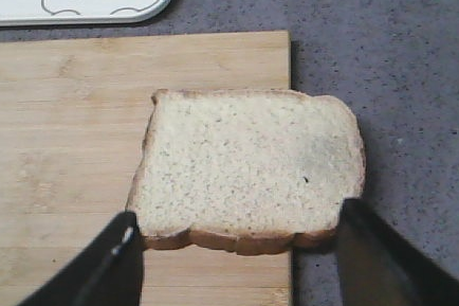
how much left or right till im lined up with the bread
The side-to-side move that centers the gripper on the bread is 0.004m to the right.
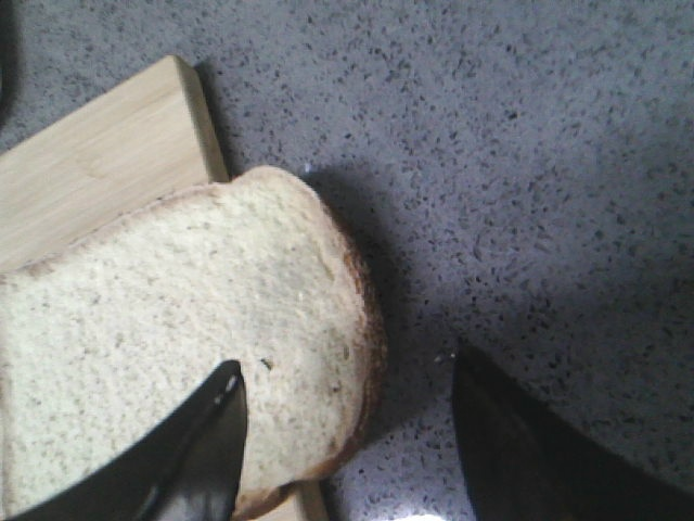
how much left or right till im lined up with the bread
The side-to-side move that centers the gripper on the bread is 0.036m to the left.
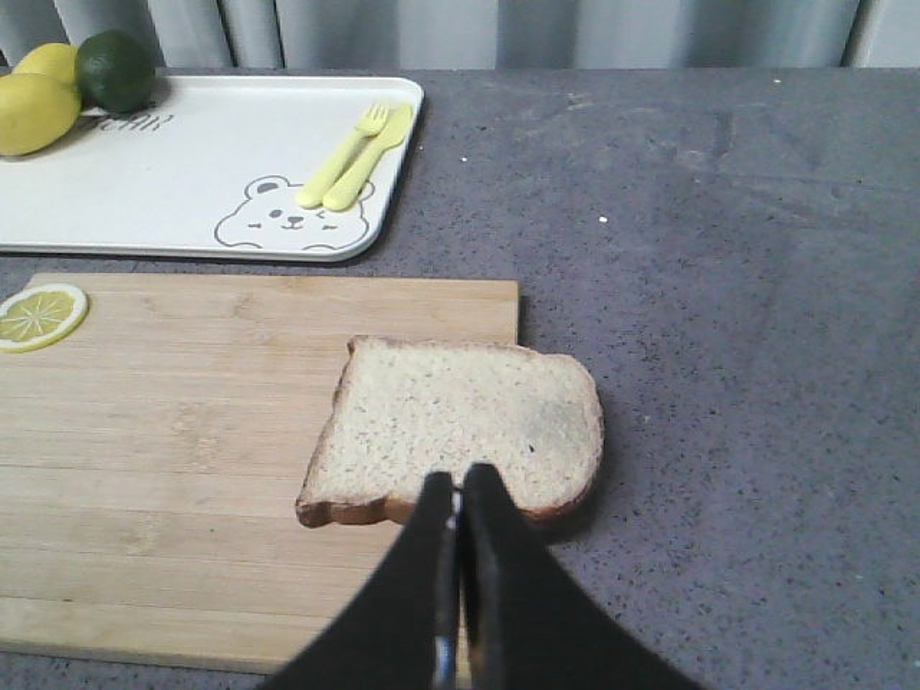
how much left or right till im lined up with the bread
The side-to-side move that centers the gripper on the bread is 0.023m to the left.
